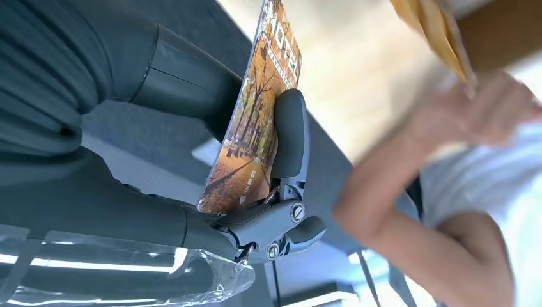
how far away is the surface at [474, 169] from the camera in this shot
Tell me briefly.
The surface at [474, 169] has a depth from the camera of 62.3 cm.
depth of the surface at [480, 205]
Tell me briefly.
In camera coordinates, the surface at [480, 205] has a depth of 58.2 cm.
Along the viewing direction, how far away is the surface at [473, 163]? Tell me briefly.
The camera is separated from the surface at [473, 163] by 63.0 cm.
In this picture, how far from the camera is the surface at [361, 227]? Tell me briefly.
The z-distance from the camera to the surface at [361, 227] is 50.3 cm.
